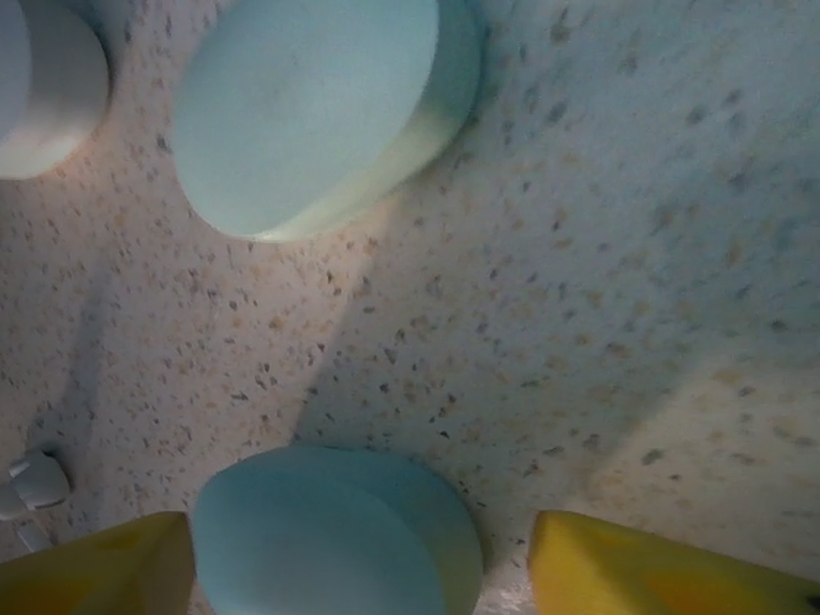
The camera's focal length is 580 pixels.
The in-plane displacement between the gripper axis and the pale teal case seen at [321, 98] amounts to 0.6 centimeters left and 6.5 centimeters up.
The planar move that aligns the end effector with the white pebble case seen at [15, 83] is 8.3 centimeters left and 6.5 centimeters up.
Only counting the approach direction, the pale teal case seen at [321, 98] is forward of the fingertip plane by 2.7 centimeters.
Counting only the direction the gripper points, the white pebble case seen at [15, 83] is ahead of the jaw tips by 8.0 centimeters.
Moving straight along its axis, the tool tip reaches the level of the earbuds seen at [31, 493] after 6.8 centimeters.
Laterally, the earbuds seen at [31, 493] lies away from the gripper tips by 10.3 centimeters left.
